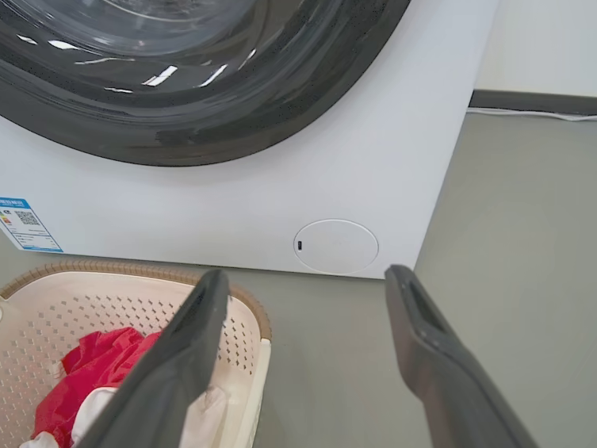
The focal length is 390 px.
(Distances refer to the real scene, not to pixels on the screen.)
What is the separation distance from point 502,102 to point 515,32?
0.171 metres

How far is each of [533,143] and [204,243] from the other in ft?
2.579

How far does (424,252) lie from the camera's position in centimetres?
65.3

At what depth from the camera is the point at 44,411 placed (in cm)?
43.3

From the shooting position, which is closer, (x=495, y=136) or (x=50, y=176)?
(x=50, y=176)

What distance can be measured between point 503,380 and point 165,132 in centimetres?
50.8

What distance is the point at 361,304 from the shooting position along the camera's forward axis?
582 millimetres

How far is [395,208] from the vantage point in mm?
477

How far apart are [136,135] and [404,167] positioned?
0.287m

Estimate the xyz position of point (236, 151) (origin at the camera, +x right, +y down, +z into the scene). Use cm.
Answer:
(-6.4, -7.5, 40.9)

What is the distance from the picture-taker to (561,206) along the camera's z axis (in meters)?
0.741

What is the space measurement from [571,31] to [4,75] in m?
1.037

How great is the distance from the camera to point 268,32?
0.340m

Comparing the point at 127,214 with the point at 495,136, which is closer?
the point at 127,214

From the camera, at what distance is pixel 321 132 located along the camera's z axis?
413mm

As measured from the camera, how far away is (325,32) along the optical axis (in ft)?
1.076

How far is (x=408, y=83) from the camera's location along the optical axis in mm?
365

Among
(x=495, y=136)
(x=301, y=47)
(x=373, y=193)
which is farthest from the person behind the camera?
(x=495, y=136)

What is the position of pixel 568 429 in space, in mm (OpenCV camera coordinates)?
(326, 247, 444)

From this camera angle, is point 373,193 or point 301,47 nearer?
point 301,47

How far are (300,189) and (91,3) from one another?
0.906 ft

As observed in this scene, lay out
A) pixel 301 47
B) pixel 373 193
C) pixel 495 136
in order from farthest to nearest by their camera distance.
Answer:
pixel 495 136 > pixel 373 193 > pixel 301 47

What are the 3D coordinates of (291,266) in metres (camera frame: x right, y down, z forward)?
(-0.010, 0.065, 0.584)
